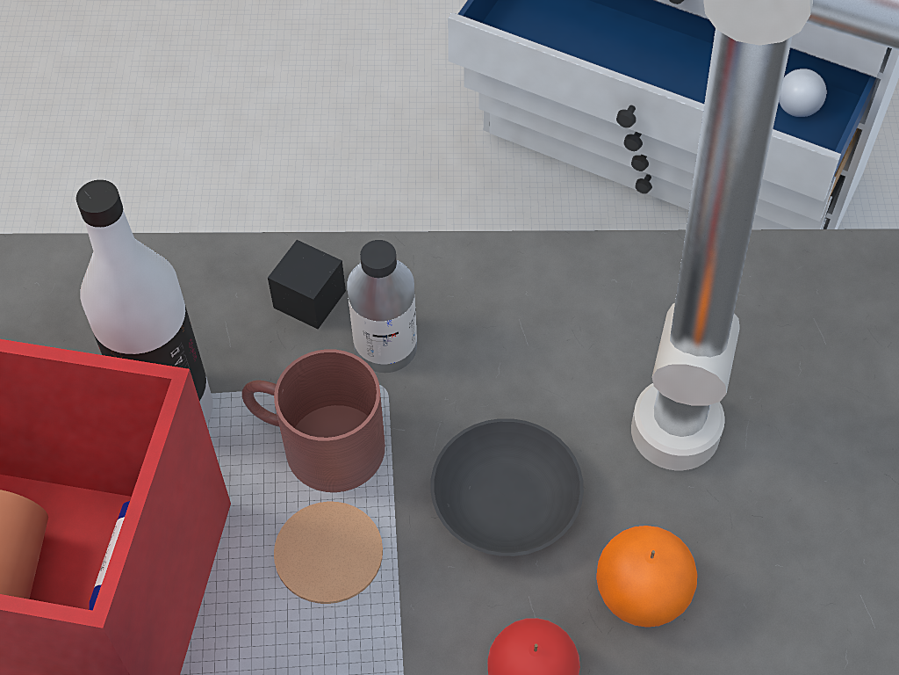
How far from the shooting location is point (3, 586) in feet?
3.561

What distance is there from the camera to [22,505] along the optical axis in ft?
3.690

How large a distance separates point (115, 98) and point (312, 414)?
138.7 cm

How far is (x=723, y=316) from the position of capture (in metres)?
1.052

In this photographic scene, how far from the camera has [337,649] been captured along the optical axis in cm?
113.5

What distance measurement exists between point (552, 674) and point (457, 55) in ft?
3.895

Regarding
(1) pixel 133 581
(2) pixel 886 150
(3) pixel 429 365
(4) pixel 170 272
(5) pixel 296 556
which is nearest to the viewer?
(1) pixel 133 581

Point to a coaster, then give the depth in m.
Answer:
[328, 552], 1.176 m

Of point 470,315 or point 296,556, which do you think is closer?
point 296,556

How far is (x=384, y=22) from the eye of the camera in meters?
2.558

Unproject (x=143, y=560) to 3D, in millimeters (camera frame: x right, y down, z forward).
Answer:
(-213, 155, 980)

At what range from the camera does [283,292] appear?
1.281m

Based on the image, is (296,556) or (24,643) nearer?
(24,643)

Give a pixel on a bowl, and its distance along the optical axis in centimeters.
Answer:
(507, 487), 120.9 centimeters

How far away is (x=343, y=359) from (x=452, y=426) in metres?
0.125

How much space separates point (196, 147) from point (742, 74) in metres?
1.686

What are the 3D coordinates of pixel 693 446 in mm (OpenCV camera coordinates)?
(206, 93, 1194)

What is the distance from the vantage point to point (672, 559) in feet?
3.607

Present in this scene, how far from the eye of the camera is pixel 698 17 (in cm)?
205.1
